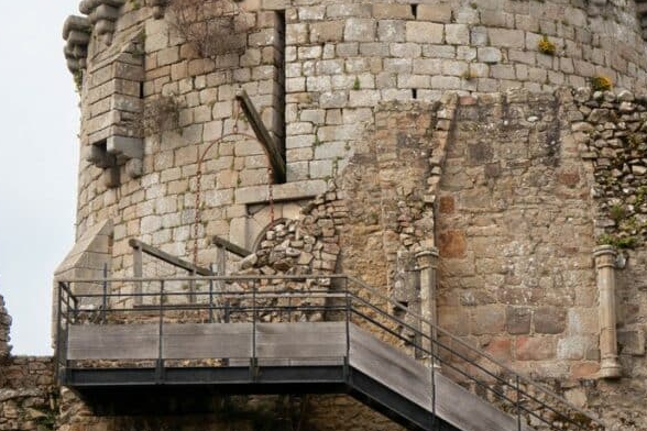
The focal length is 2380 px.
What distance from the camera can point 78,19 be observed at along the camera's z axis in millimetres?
31667

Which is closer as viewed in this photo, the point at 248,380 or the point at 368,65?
the point at 248,380

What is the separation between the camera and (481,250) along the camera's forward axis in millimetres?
26583

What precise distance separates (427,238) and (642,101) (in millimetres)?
2911

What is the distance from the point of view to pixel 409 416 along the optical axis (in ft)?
79.3

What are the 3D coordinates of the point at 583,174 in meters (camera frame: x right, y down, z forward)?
(2.92, -0.46, 26.63)

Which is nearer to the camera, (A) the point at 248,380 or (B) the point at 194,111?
(A) the point at 248,380

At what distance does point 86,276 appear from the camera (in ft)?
97.1

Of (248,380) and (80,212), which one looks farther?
(80,212)

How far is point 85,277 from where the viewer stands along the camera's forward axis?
29.9 m

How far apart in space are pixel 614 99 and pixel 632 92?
22 centimetres

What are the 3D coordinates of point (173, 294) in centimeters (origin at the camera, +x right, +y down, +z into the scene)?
(-159, 84, 2535)

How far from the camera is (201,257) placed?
94.3 ft

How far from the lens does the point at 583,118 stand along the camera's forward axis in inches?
1056

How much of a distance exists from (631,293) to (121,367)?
18.7 ft

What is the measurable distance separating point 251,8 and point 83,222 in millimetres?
3808

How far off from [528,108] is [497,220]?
1359 mm

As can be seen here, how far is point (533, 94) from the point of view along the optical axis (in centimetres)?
2705

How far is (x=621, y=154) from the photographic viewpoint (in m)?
26.7

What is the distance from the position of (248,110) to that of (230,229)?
150 centimetres

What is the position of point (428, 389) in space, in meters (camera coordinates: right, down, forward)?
(1.07, 1.77, 24.20)
